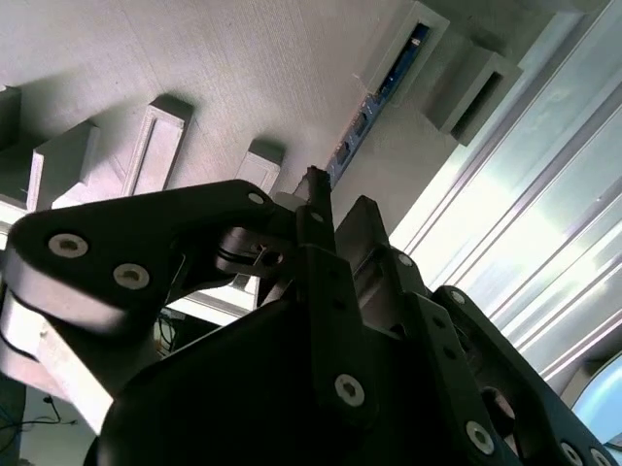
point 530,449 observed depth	3.3 in
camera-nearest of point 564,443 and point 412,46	point 564,443
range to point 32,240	2.7 in
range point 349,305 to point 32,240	2.5 in
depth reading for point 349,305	3.5 in
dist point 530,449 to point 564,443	0.3 in
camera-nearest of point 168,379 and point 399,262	point 168,379
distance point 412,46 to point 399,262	3.2 in
